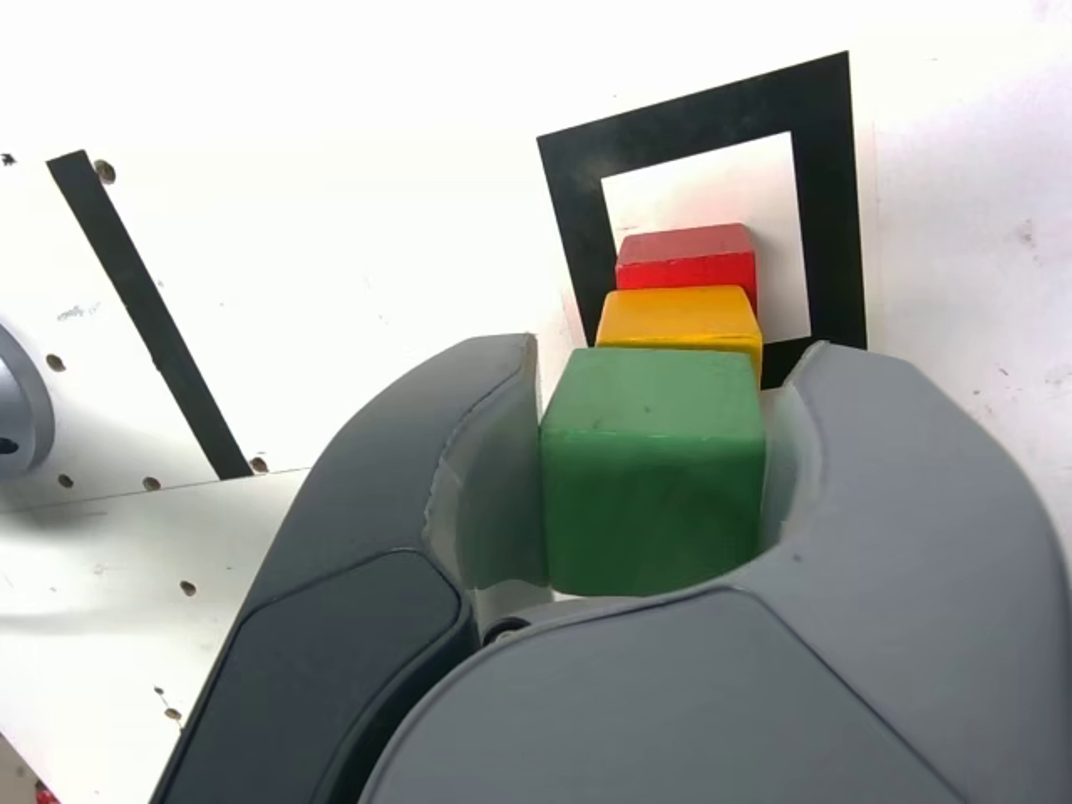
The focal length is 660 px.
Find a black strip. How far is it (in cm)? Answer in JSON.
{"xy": [72, 171], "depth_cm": 25.4}
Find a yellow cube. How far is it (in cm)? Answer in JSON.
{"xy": [667, 317], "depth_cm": 17.2}
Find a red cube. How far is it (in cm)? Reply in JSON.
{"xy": [709, 255], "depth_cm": 19.1}
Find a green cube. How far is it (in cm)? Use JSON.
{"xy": [654, 444], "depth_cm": 11.2}
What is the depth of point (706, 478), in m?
0.112
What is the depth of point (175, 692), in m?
0.401
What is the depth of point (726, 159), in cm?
21.2
